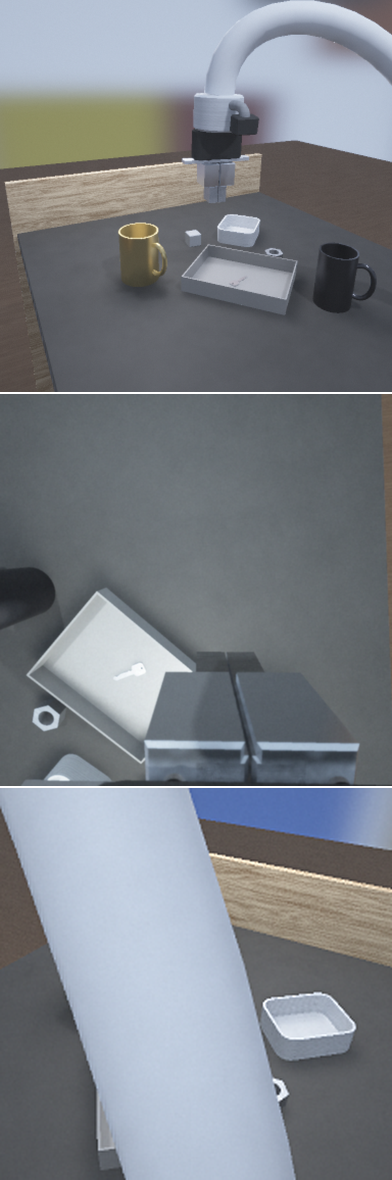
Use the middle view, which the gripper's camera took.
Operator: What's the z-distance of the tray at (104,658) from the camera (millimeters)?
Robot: approximately 374 millimeters
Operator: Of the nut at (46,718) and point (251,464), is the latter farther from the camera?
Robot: no
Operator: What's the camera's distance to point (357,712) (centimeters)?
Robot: approximately 38.7 centimeters
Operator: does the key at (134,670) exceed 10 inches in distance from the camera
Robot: yes
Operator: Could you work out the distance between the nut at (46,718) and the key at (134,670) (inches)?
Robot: approximately 6.5 inches
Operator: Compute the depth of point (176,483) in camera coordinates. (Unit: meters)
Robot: approximately 0.336 meters
